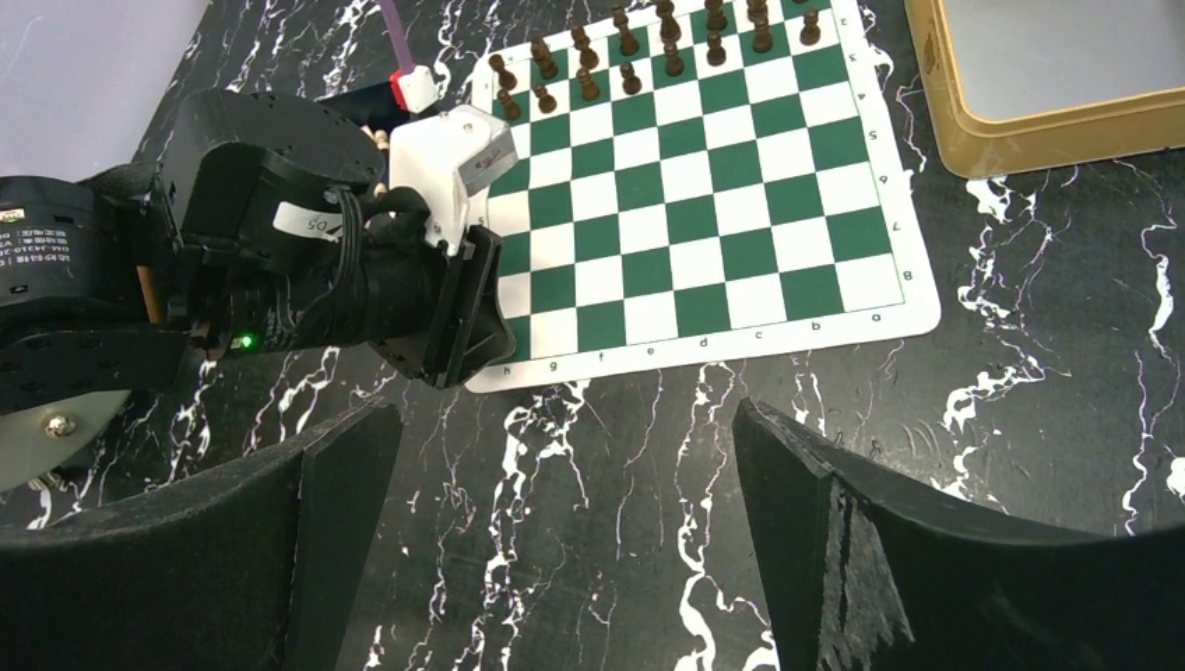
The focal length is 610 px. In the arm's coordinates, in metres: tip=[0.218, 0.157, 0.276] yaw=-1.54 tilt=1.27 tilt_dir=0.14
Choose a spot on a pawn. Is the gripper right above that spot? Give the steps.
Pawn: pixel (541, 90)
Going straight down, the gripper lands at: (713, 515)
Gap right in the image ~ -0.114 m
Gap up in the image ~ 0.354 m
Image right, in the arm's axes = (cos(yaw), sin(yaw)) = (cos(-1.54), sin(-1.54)) = (0.031, -1.000)
Image up, in the arm's axes = (-sin(yaw), cos(yaw)) = (1.000, 0.031)
Move = gap right * image right + gap up * image up = -0.114 * (0.031, -1.000) + 0.354 * (1.000, 0.031) = (0.350, 0.125) m
Target = tip + move = (0.218, 0.157) + (0.350, 0.125) = (0.568, 0.282) m
Distance to move = sqrt(0.350**2 + 0.125**2) = 0.372 m
Lined up (within 0.02 m)? 0.372 >= 0.02, so no
